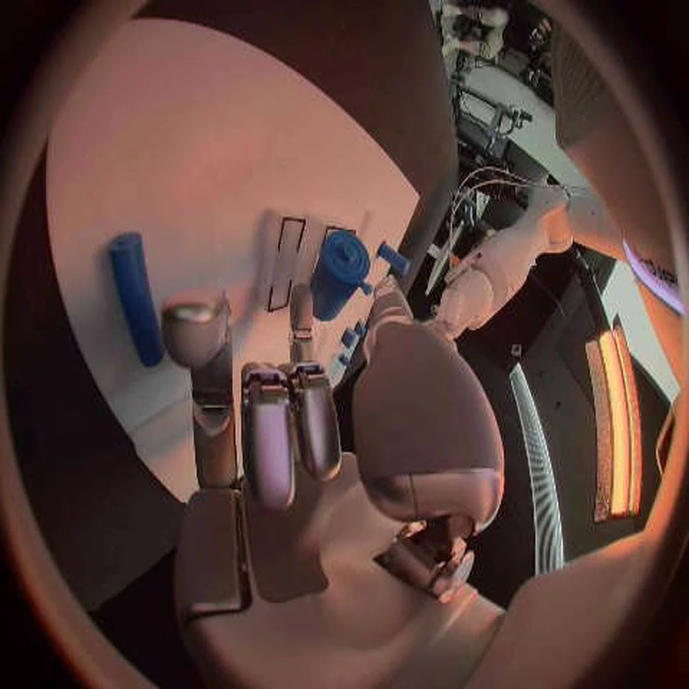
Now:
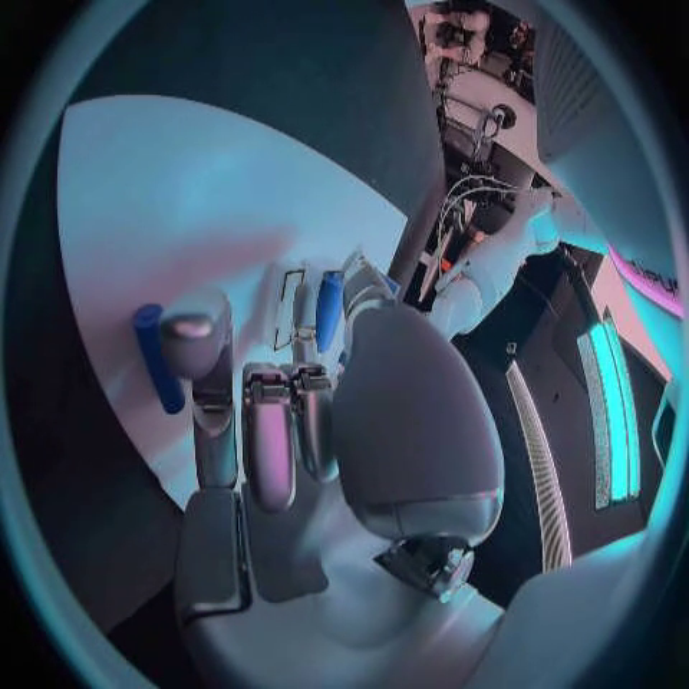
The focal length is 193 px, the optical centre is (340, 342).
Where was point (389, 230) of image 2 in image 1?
[401, 204]
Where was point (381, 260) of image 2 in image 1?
[391, 234]
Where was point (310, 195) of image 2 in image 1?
[317, 143]
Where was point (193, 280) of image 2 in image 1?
[178, 214]
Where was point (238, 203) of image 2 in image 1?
[235, 134]
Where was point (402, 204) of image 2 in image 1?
[415, 179]
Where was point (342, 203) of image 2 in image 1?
[351, 160]
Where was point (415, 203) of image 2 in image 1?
[427, 185]
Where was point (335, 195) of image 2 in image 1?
[344, 150]
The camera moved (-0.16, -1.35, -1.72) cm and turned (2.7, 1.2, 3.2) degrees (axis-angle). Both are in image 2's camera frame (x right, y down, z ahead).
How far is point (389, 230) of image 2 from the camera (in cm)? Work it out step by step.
Same point in image 1: (401, 204)
Lens distortion: too large to triangulate
Estimated depth ≈ 26.7 cm
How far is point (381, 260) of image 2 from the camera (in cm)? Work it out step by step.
Same point in image 1: (391, 234)
Lens distortion: too large to triangulate
Estimated depth ≈ 28.9 cm
